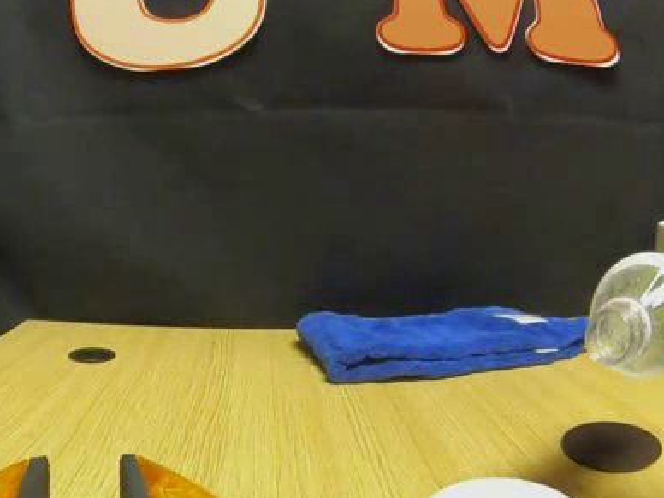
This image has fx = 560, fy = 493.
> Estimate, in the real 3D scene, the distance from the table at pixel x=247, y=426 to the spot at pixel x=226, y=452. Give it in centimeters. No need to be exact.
The distance from the table at pixel x=247, y=426 to the spot at pixel x=226, y=452 is 6 cm.
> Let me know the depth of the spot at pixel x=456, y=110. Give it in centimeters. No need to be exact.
Relative to the camera, the spot at pixel x=456, y=110 sits at a depth of 73 cm.
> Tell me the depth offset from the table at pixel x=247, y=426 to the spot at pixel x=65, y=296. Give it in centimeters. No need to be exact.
The spot at pixel x=65, y=296 is more remote from the camera than the table at pixel x=247, y=426 by 26 cm.
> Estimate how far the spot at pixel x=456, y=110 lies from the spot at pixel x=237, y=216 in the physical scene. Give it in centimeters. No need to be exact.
The Euclidean distance from the spot at pixel x=237, y=216 to the spot at pixel x=456, y=110 measures 35 cm.
